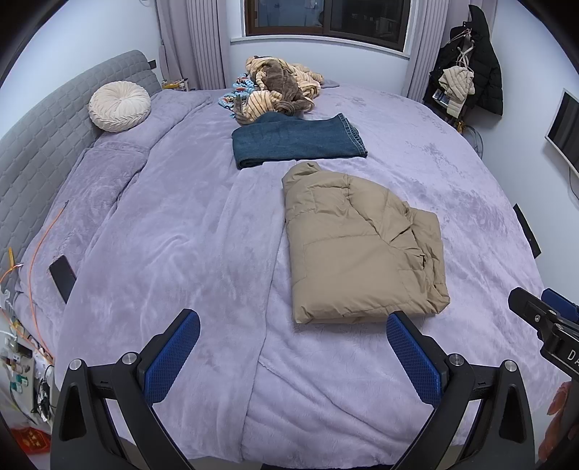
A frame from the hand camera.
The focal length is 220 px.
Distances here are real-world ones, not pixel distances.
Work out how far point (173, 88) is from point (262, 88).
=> 134.9 centimeters
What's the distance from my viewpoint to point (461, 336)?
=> 34.2 centimeters
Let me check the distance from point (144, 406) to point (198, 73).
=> 226.9 centimeters
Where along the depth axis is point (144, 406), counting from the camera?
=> 4.3 centimeters
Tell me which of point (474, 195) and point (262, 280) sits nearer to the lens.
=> point (262, 280)
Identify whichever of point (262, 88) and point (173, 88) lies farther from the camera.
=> point (173, 88)
